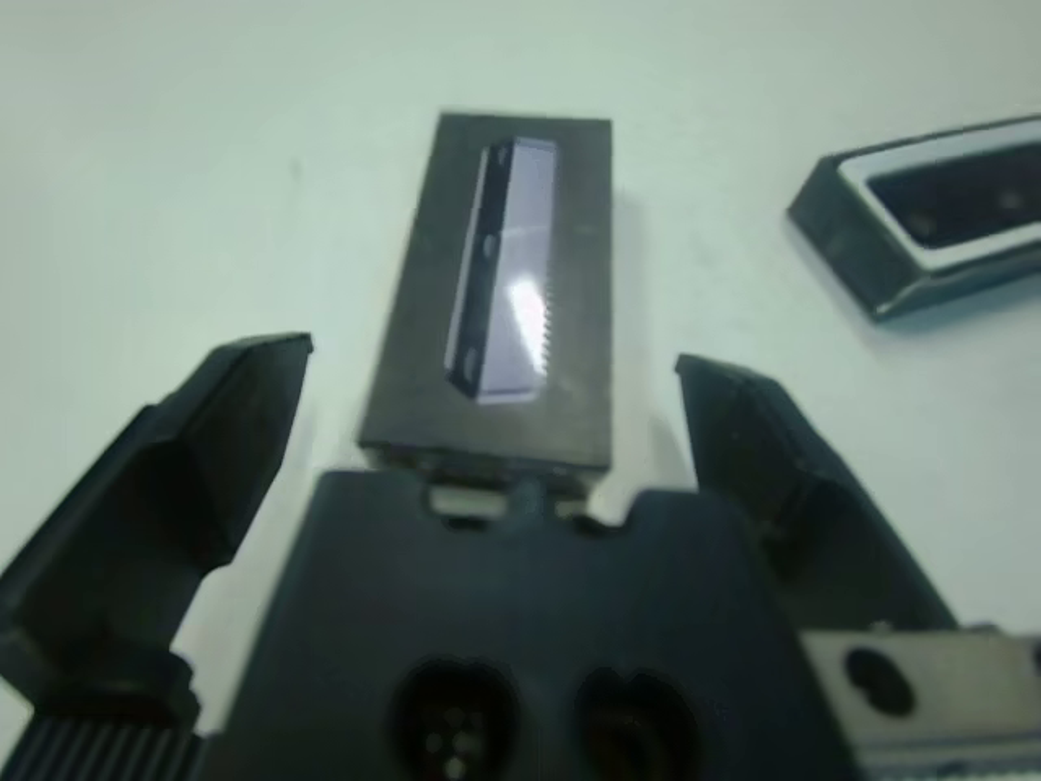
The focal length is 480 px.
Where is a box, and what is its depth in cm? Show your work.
Position in the image: (493, 373)
Edges: (399, 286), (611, 311)
Size in pixels = √((611 - 399)² + (311 - 286)²) = 213 px
Real size ≈ 5.0 cm
Depth = focal length · real size / size in pixels = 480 · 5.0 / 213 = 11.3 cm
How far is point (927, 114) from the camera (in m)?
0.175
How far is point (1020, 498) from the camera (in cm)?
11.4
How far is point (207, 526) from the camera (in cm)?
7.8
